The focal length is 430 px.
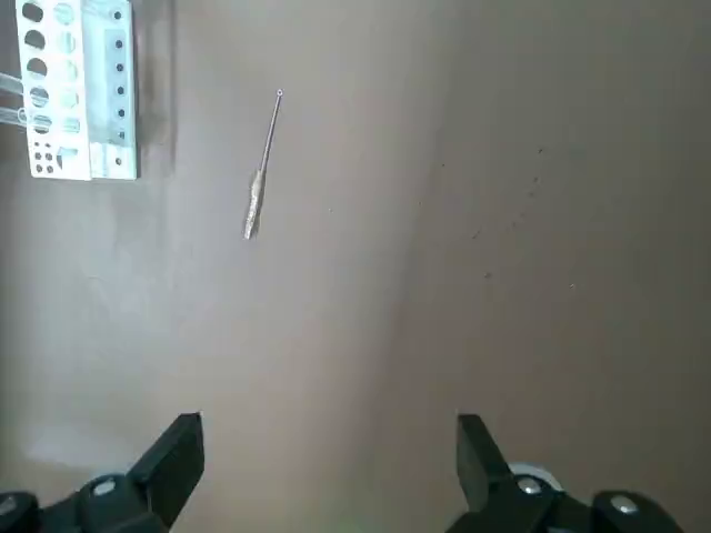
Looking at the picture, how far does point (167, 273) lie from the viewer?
0.601 metres

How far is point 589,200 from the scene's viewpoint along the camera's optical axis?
548 millimetres

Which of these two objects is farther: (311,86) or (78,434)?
(78,434)

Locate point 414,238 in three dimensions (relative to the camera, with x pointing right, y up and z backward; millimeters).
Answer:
(77, 40, -571)

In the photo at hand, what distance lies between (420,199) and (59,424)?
0.642 meters

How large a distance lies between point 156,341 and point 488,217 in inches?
19.59

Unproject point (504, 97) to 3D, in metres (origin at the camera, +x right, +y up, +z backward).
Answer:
(0.183, 0.213, -0.531)

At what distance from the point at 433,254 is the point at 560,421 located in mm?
304

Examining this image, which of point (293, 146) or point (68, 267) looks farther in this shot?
point (68, 267)

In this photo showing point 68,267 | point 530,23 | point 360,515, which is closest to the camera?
point 530,23

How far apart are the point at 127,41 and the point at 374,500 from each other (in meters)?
0.719

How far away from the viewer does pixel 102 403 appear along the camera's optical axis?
2.120ft

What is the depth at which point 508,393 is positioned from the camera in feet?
1.986

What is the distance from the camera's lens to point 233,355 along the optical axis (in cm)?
61.9

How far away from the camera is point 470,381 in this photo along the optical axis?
1.985 ft

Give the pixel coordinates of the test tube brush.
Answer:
(262,173)

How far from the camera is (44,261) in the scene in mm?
608

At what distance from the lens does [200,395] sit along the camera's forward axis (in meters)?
0.634
